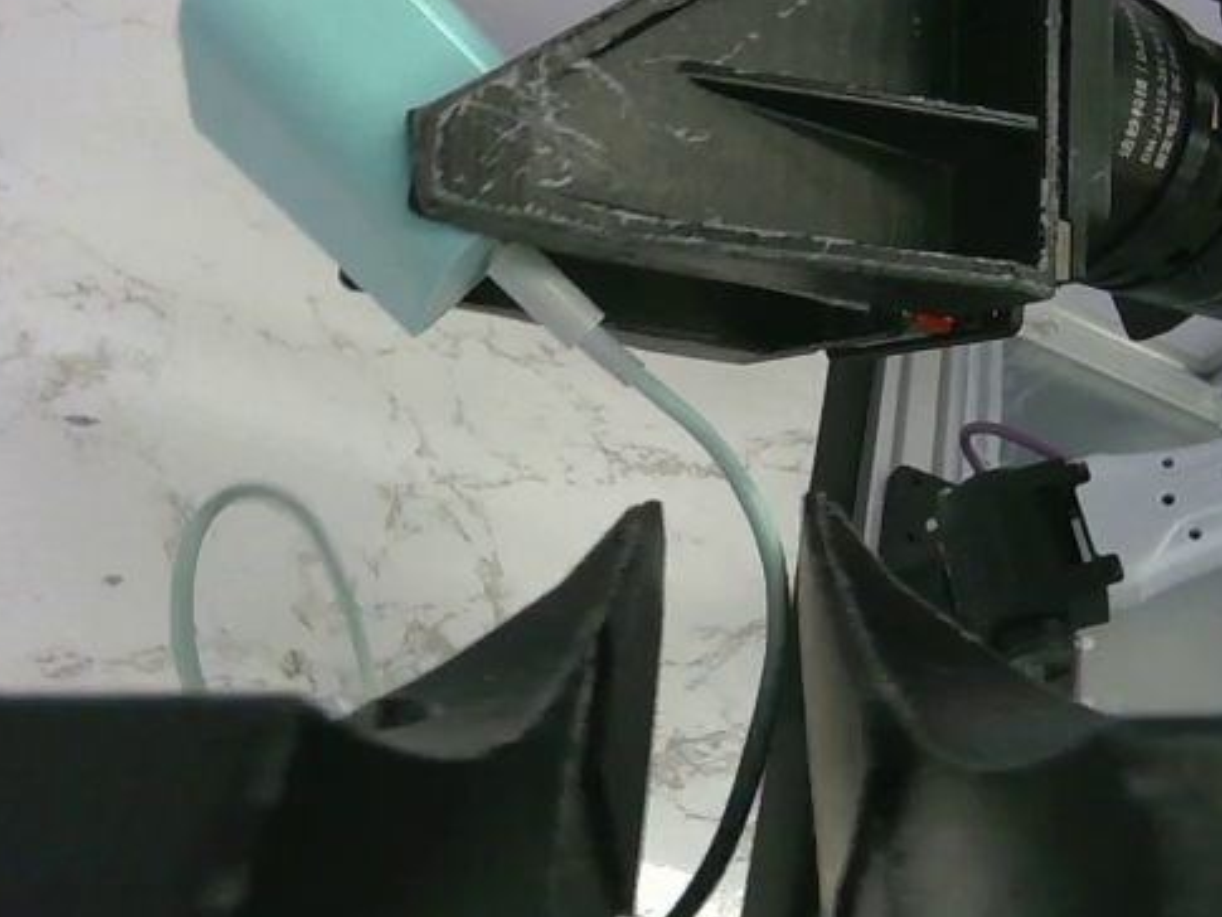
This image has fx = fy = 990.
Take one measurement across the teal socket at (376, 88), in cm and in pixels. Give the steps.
Real size ≈ 3.4 cm
Endpoints: (270, 195), (457, 8)
Apparent size = √((457 − 270)² + (195 − 8)²) = 264 px
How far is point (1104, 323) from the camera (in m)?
0.772
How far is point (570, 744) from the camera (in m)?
0.071
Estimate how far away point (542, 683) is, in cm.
8.3
